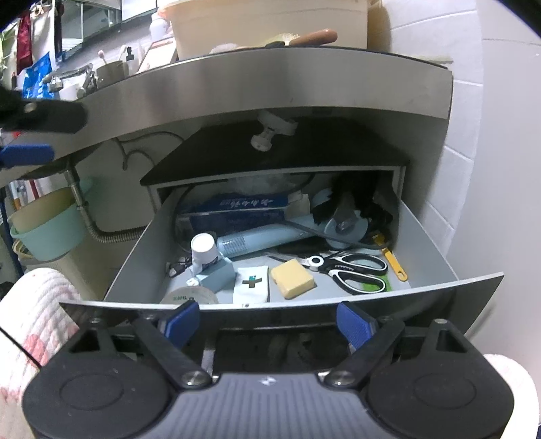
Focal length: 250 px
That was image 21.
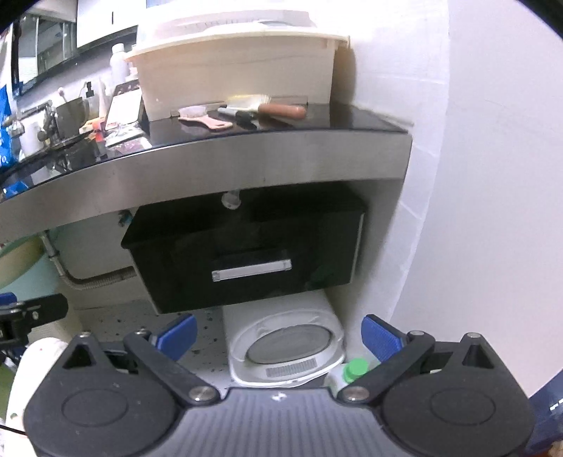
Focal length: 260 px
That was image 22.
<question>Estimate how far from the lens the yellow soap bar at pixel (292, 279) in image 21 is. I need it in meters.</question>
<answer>About 0.356 m.</answer>
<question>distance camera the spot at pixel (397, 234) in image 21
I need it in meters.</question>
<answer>Maybe 0.379 m.</answer>
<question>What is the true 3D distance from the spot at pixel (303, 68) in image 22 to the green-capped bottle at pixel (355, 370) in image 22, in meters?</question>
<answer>Best guess: 0.660 m.</answer>
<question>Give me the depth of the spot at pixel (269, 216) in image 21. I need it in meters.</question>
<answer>I'd say 0.418 m.</answer>
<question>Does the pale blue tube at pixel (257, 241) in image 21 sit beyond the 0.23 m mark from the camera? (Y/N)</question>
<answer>Y.</answer>
